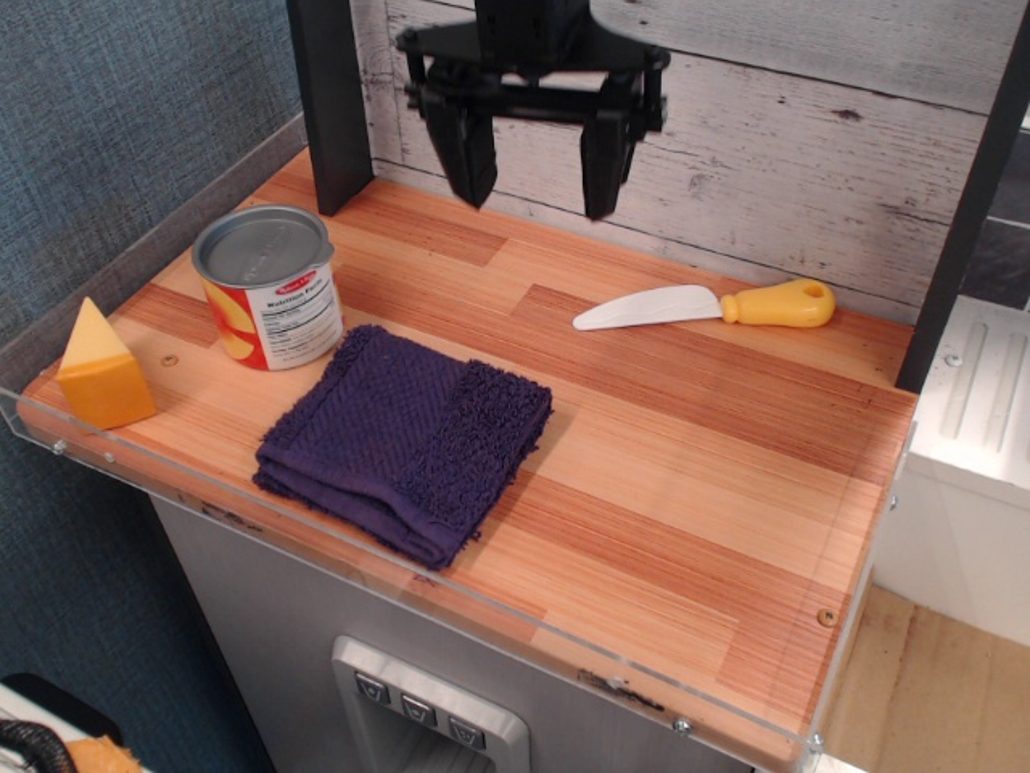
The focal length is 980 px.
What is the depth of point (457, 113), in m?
0.369
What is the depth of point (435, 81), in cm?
37.1
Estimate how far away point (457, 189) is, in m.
0.399
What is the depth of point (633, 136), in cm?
36.9
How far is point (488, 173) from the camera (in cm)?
41.2
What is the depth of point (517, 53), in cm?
34.5
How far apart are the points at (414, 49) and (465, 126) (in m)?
0.034
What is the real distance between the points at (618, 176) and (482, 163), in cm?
6.3
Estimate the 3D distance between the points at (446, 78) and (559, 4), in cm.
5.4
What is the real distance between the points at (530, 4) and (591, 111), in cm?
4.5
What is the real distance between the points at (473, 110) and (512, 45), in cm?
3.9
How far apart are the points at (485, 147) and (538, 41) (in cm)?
7.1
